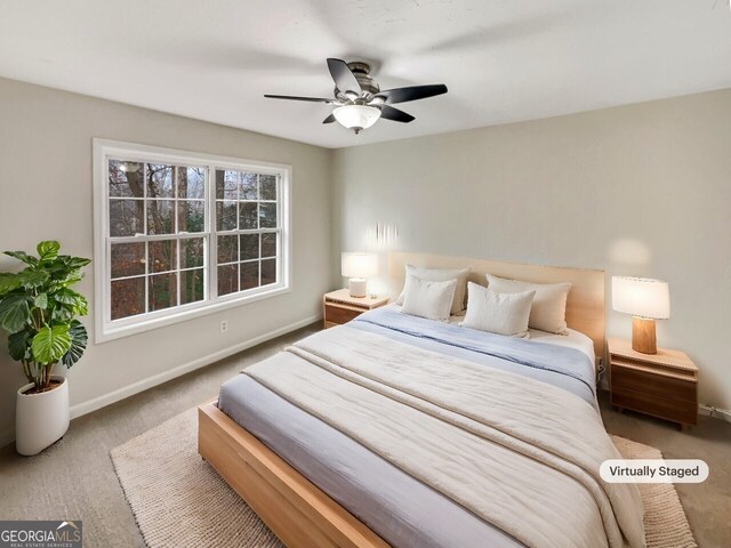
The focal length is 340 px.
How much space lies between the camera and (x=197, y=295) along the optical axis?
3.46 meters

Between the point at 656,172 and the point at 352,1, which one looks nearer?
the point at 352,1

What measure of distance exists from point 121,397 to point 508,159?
4010 millimetres

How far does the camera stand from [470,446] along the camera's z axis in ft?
4.74

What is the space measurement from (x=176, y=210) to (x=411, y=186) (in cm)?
246

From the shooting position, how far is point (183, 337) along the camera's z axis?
3.25 m

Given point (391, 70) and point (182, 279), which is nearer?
point (391, 70)

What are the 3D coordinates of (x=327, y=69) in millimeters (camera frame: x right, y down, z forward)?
(-231, -1237, 2066)

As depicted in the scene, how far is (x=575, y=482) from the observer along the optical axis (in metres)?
1.25

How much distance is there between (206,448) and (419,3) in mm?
2557

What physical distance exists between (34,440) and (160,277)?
1449 mm

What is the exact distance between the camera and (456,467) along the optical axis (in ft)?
4.37

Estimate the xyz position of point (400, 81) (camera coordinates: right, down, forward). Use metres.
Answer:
(0.23, -1.25, 2.22)

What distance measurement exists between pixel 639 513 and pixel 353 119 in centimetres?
230

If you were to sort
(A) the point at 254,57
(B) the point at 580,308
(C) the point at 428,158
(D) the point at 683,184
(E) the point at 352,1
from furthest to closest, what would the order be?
(C) the point at 428,158, (B) the point at 580,308, (D) the point at 683,184, (A) the point at 254,57, (E) the point at 352,1

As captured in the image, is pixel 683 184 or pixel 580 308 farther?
pixel 580 308

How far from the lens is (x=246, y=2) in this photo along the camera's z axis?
1436 millimetres

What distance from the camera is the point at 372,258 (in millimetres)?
4070

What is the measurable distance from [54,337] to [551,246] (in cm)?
376

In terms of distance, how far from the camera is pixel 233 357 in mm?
3637

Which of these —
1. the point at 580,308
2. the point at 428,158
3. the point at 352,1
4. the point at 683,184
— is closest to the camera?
the point at 352,1

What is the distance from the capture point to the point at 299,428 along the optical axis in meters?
1.64

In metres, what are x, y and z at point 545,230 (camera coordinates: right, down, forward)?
(1.65, -0.40, 3.15)
